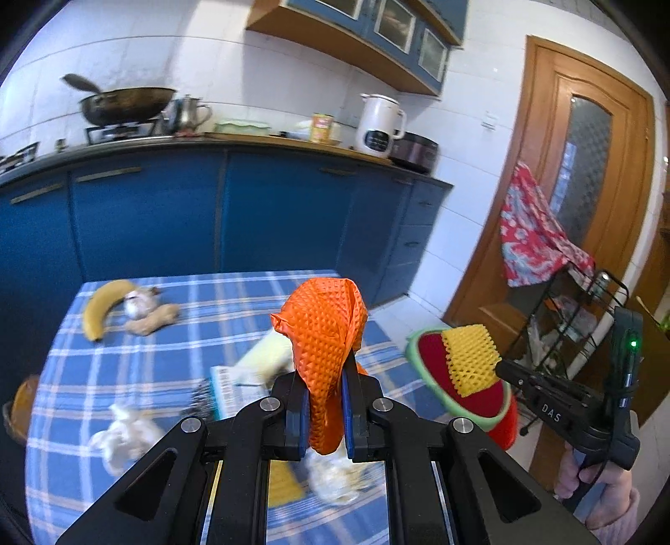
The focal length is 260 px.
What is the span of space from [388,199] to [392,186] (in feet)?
0.185

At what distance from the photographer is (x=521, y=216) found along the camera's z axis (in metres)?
0.992

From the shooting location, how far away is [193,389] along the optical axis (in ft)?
0.837

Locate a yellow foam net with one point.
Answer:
(283, 482)

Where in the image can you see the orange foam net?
(327,348)

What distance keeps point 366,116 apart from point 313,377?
113.9 cm

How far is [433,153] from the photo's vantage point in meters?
1.225

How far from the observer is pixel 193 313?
359 mm

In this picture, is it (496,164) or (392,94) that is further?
(392,94)

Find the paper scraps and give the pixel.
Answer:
[126, 432]

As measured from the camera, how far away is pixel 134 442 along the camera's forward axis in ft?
0.501

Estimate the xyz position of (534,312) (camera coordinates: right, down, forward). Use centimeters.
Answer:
(105.7, 13.3, 102.2)

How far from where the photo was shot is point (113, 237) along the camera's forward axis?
1.394 ft

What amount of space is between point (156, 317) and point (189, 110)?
0.794 metres

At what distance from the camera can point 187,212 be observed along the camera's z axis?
0.529m

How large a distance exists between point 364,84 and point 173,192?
126.6 centimetres

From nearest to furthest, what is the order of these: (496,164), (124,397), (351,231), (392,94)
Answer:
1. (124,397)
2. (351,231)
3. (496,164)
4. (392,94)

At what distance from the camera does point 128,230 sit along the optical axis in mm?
445

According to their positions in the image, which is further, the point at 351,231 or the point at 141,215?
the point at 351,231

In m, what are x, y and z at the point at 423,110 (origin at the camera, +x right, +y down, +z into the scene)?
(0.580, -1.091, 1.249)

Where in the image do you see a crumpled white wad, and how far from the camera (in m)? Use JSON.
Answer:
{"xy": [335, 478], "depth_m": 0.176}
